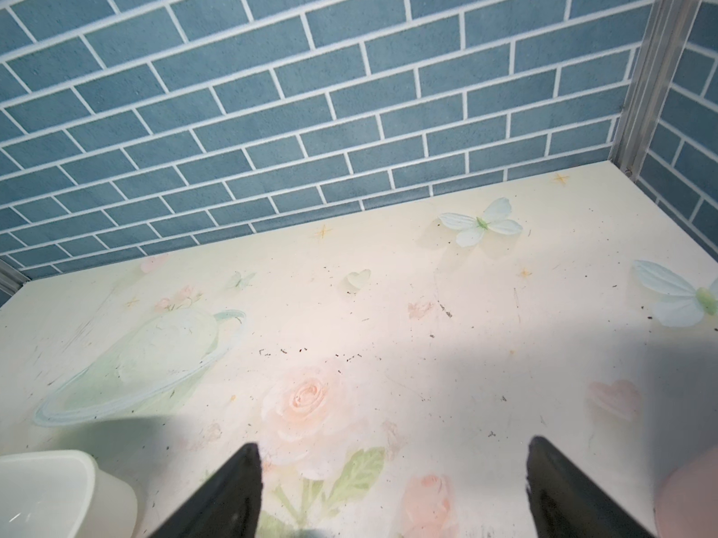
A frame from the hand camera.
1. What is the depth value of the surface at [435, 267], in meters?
The depth is 0.397 m.
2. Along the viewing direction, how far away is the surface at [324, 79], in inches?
About 16.9 in.
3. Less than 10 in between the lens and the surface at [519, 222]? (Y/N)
N
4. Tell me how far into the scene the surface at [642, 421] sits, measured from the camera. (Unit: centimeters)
Depth: 22.0 cm.
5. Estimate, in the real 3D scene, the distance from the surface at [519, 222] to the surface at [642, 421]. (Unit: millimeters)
257 mm or so.
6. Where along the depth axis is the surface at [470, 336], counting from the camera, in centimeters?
That's 31.5 cm.
